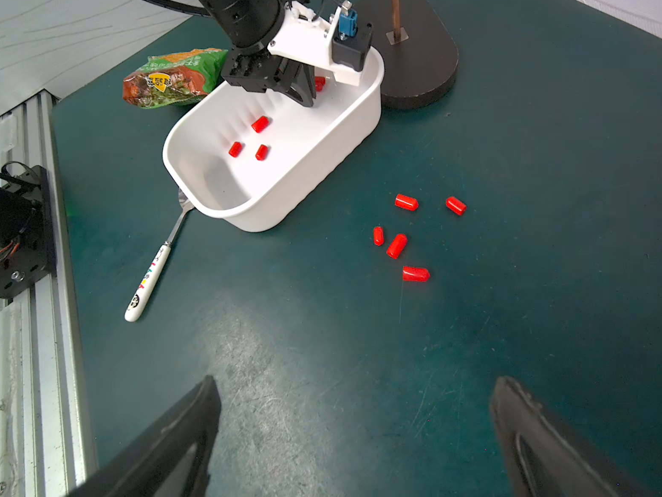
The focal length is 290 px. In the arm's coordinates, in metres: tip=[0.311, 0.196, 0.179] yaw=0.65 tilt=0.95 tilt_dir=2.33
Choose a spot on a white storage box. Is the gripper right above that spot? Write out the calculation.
White storage box: pixel (263, 196)
Where the gripper would land: (381, 398)
Gap right in the picture ≈ -0.102 m
Gap up in the picture ≈ 0.162 m
Picture right, in the arm's axes = (cos(yaw), sin(yaw)) = (cos(0.65), sin(0.65)) = (0.796, 0.605)
Picture up, in the arm's axes = (-sin(yaw), cos(yaw)) = (-0.605, 0.796)
Move = gap right × picture right + gap up × picture up = -0.102 × (0.796, 0.605) + 0.162 × (-0.605, 0.796) = (-0.179, 0.067) m
New position = tip + move = (0.311, 0.196) + (-0.179, 0.067) = (0.132, 0.263) m
Length of the move = √((-0.179)² + 0.067²) = 0.191 m
Lined up (within 0.02 m)? 0.191 ≥ 0.02, so no
